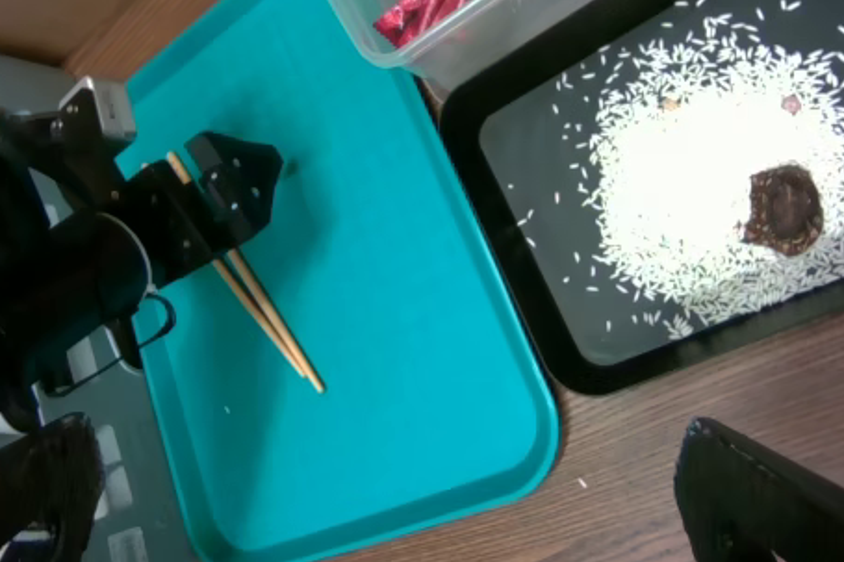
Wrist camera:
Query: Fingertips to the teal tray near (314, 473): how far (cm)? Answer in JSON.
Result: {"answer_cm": 35.6}
